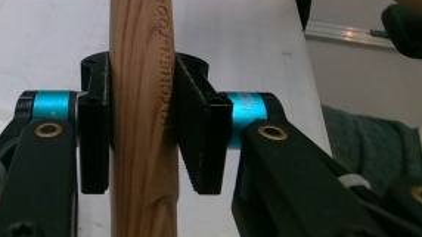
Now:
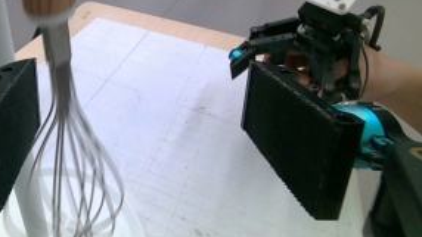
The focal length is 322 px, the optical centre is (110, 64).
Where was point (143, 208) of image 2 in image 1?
hidden
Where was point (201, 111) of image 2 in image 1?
hidden
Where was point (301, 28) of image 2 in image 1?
out of view
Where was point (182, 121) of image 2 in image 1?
[106, 22]
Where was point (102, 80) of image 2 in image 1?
out of view
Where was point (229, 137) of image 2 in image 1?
hidden
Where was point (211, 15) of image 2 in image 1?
out of view
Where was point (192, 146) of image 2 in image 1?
hidden
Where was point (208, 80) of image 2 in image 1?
out of view
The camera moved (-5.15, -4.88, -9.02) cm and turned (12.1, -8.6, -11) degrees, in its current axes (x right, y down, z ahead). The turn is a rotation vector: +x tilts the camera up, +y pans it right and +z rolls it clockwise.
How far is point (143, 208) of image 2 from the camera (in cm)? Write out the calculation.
Match in image 1: hidden, so can't triangulate
Depth ≈ 36.6 cm
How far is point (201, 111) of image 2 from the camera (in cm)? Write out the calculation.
Match in image 1: hidden, so can't triangulate
Depth ≈ 49.7 cm
